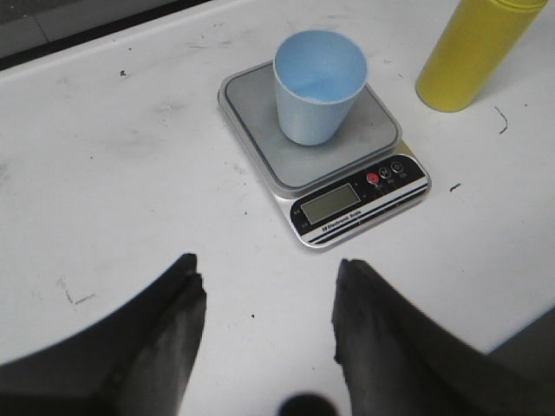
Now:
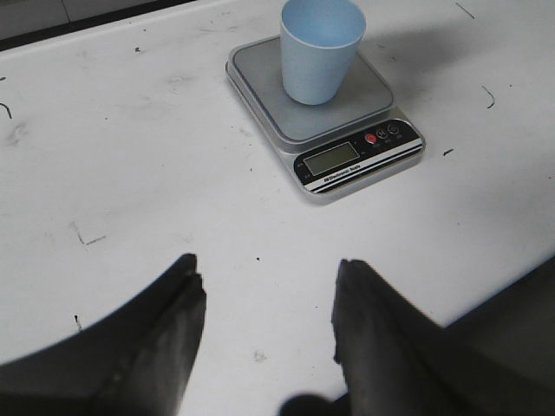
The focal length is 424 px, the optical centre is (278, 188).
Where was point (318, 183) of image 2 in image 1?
[316, 233]
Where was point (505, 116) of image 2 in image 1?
[517, 143]
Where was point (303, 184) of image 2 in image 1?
[301, 234]
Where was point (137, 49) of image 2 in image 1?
[122, 73]
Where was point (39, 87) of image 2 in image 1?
[19, 122]
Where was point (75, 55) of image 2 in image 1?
[56, 82]
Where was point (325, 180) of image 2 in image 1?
[323, 229]
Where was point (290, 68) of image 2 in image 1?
[286, 113]
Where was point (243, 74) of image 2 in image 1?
[235, 108]
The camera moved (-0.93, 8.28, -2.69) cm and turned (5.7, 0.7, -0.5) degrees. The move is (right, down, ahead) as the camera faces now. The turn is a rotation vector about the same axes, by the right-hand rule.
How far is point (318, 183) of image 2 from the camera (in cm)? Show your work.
Match in image 1: (316, 233)
Lens distortion: small
Corrected for the turn = (316, 233) rotated by (-5.7, -0.7, 0.5) degrees = (311, 277)
Disparity in y = 277 - 183 = 94 px
Pixels from centre = 277 - 188 = 89 px
Depth = (focal length * move down - pixels from centre * move ahead) / disparity = (424 * 8.28 - 89 * (-2.69)) / 94 = (3510.72 - (-239.41)) / 94 = 3750.13 / 94 = 39.9 cm
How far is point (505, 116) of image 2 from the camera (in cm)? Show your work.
Match in image 1: (517, 143)
Lens distortion: small
Corrected for the turn = (517, 143) rotated by (-5.7, -0.7, 0.5) degrees = (509, 188)
Disparity in y = 188 - 116 = 72 px
Pixels from centre = 188 - 188 = 0 px
Depth = (focal length * move down - pixels from centre * move ahead) / disparity = (424 * 8.28 - 0 * (-2.69)) / 72 = (3510.72 - 0) / 72 = 3510.72 / 72 = 48.8 cm
